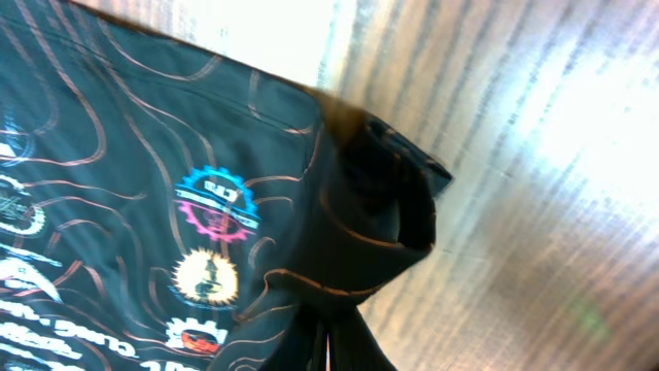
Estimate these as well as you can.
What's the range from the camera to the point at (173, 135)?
6.0 in
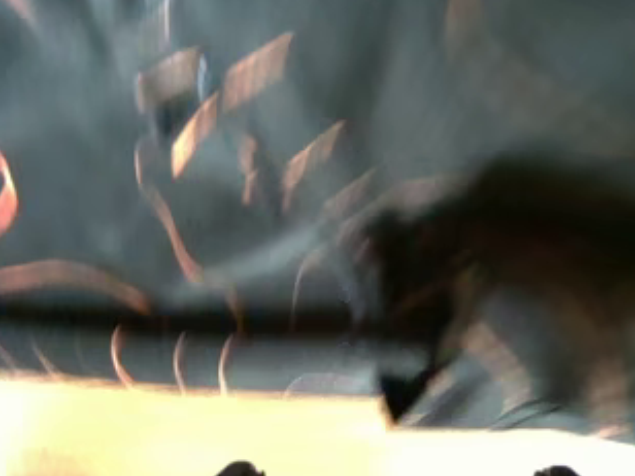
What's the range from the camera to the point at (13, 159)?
5.8 in
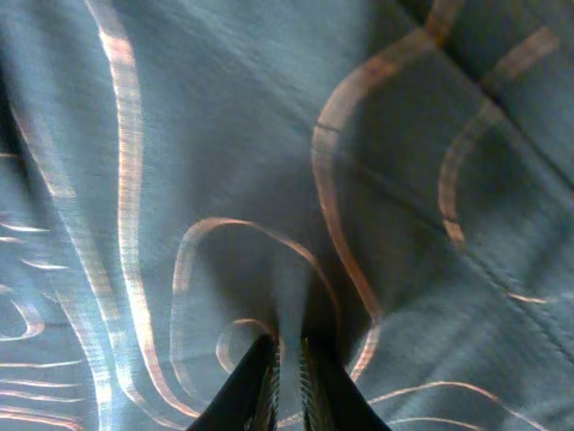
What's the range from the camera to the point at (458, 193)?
2.6 in
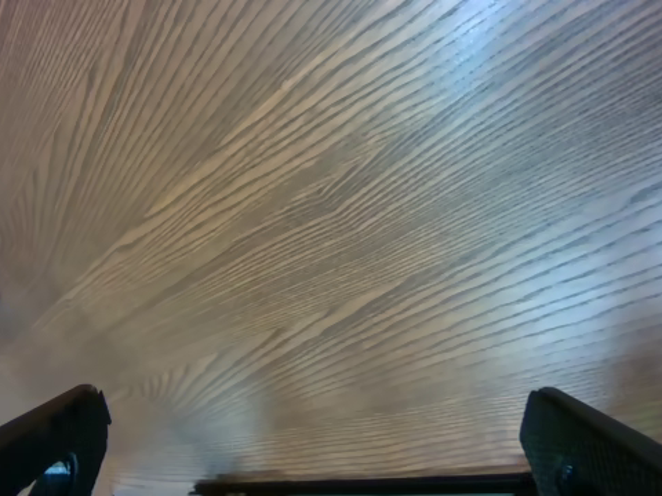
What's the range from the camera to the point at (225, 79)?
12.5 in
